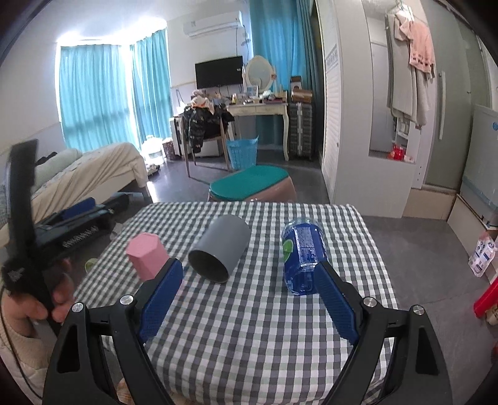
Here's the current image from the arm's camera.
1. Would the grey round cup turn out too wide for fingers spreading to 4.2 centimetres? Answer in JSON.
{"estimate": true}
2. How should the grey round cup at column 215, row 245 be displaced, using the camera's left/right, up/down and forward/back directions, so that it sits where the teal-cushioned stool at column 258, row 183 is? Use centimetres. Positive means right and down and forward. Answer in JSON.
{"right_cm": 7.9, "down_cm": -14.4, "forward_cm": 42.0}
